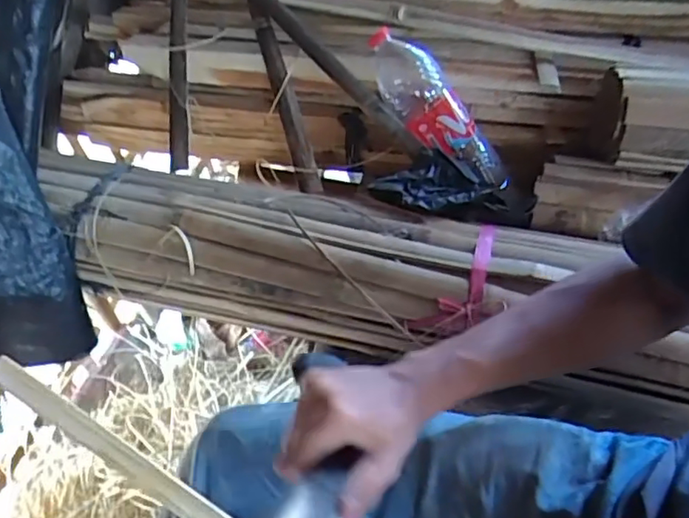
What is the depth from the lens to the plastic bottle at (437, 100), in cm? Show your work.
Opposite edges: (378, 29), (478, 183)
Actual size parallel to the image plane ≈ 26.6 cm
Size in pixels = √((478 − 378)² + (183 − 29)²) = 184 px
Focal length ≈ 590 px
Depth = focal length × actual size / size in pixels = 590 × 26.6 / 184 = 85.3 cm
